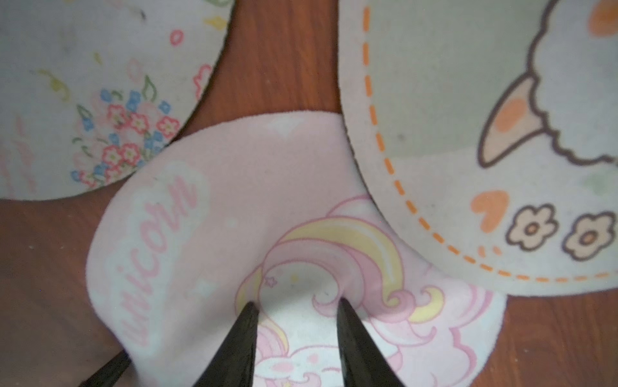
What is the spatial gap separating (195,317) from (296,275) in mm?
51

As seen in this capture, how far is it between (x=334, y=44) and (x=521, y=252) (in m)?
0.100

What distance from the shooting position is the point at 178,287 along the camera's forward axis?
0.093 meters

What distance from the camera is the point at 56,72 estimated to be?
0.215 ft

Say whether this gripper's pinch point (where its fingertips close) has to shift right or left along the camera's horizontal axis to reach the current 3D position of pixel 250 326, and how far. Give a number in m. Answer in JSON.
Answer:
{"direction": "left", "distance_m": 0.019}

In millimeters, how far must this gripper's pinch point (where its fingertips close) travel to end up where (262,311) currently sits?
17

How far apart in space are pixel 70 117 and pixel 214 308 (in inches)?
3.30

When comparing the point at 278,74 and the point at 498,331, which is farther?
the point at 498,331

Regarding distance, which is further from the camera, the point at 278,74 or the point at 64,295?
the point at 64,295

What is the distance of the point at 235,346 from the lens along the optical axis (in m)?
0.070

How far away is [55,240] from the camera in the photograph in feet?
0.284

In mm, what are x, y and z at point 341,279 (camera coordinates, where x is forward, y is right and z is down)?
(90, 17, 34)

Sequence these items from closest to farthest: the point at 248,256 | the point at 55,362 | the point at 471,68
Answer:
the point at 471,68 < the point at 248,256 < the point at 55,362

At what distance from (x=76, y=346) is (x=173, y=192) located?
0.329ft

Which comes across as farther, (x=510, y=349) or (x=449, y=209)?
(x=510, y=349)

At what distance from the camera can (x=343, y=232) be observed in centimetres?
8.2

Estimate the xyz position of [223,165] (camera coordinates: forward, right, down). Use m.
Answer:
(0.075, -0.026, -0.008)

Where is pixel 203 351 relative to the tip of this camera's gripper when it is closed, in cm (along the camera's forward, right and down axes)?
(1.0, -4.7, 2.2)

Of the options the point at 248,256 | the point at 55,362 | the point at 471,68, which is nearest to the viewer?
the point at 471,68

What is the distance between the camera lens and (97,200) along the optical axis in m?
0.080

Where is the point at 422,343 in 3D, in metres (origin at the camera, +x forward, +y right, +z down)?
(0.101, 0.058, 0.066)

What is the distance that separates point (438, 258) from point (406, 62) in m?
0.067

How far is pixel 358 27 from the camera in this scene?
60 mm

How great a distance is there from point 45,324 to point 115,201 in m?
0.079

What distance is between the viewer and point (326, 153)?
0.238 feet

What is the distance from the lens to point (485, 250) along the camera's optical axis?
83 mm

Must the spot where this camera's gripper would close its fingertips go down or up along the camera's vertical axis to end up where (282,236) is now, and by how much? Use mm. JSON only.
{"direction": "up", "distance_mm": 34}
